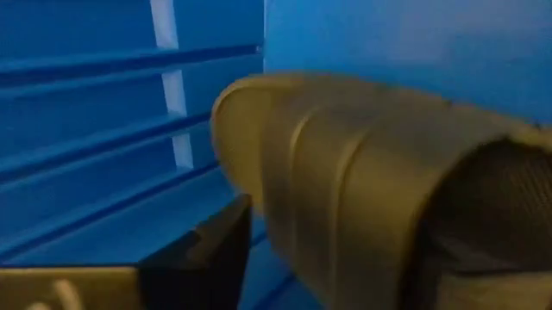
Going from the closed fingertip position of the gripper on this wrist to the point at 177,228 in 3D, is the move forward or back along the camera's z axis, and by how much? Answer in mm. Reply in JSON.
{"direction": "forward", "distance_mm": 35}

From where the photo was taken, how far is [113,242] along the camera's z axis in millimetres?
124

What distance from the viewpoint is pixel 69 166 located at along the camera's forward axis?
10.5cm

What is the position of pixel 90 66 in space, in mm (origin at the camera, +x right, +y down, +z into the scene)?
(-68, -32, 101)

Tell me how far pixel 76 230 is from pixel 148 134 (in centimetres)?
4.8

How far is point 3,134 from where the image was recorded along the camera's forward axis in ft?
0.293

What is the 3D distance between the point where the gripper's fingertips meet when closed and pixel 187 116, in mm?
71

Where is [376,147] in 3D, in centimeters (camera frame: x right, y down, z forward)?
(2.8, -0.2, 8.1)

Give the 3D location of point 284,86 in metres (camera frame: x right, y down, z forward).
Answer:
(0.002, -0.029, 0.119)

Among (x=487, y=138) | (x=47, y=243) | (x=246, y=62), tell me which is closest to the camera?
(x=487, y=138)

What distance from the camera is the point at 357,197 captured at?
81mm

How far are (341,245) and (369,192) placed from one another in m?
0.021

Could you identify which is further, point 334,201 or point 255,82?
point 255,82

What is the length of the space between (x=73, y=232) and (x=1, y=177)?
0.109ft

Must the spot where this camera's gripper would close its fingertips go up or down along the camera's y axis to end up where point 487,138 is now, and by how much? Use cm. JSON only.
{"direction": "up", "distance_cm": 2.3}

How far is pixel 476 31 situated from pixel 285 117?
8.3cm

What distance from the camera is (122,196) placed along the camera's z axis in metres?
0.124

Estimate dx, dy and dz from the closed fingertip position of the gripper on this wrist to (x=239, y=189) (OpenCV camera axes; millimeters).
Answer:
(-31, 0, 42)

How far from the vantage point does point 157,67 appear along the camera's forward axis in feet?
0.386

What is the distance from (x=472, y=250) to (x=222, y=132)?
4.38 inches

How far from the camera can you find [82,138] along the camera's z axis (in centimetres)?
10.6

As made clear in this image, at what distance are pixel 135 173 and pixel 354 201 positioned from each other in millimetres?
98

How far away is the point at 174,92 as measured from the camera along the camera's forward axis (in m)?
0.127

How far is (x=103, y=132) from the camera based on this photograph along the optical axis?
0.111 m

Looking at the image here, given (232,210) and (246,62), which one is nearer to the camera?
(232,210)

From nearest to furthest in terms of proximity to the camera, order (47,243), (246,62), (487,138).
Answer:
(487,138) < (47,243) < (246,62)

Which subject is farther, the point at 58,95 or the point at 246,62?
the point at 246,62
